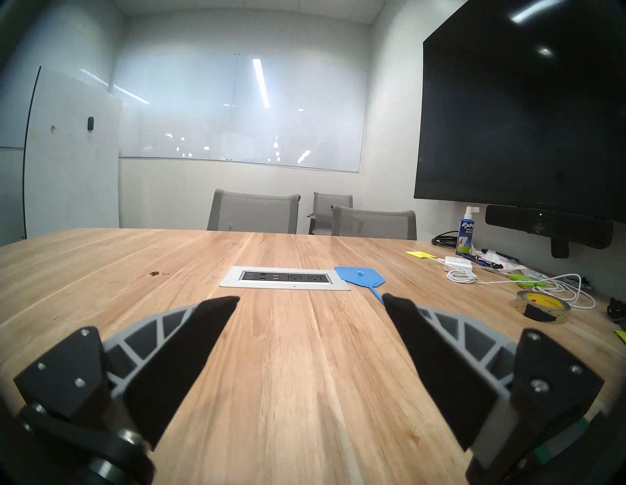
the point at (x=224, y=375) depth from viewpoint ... 22 cm
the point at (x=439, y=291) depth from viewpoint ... 48 cm
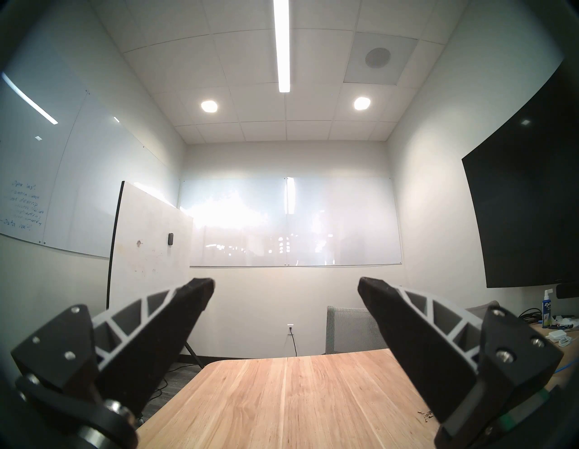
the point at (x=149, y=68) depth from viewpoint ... 192 cm
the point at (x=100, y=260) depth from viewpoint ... 165 cm
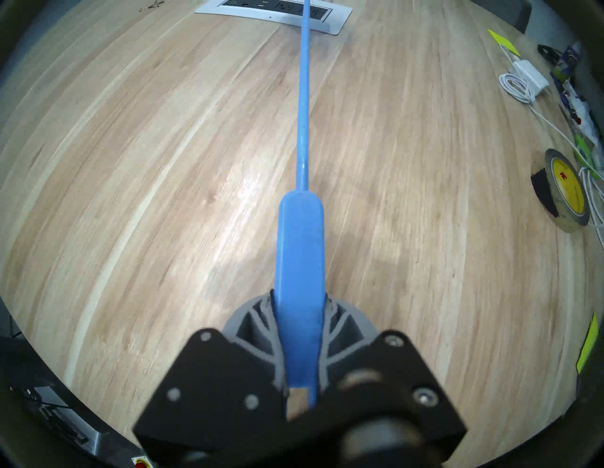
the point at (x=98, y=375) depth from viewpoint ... 14 cm
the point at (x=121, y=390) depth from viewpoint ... 14 cm
